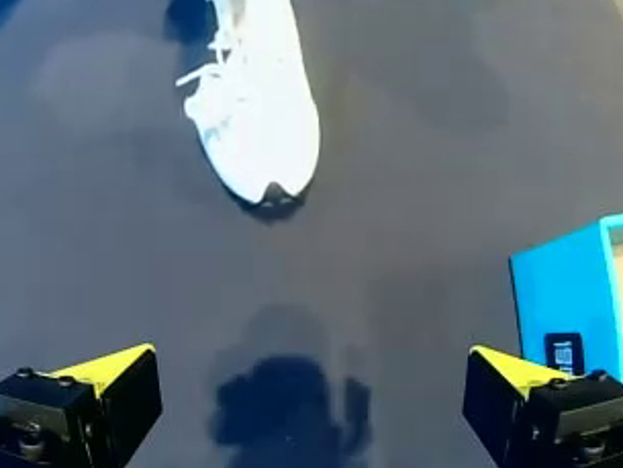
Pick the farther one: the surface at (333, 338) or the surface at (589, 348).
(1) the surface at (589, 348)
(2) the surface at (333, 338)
2
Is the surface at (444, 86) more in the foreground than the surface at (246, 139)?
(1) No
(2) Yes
1
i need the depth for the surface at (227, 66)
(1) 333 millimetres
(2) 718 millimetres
1
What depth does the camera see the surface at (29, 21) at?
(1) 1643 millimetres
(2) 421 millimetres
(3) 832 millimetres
2
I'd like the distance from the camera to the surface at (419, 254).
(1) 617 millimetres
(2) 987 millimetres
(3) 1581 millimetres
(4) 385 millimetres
4
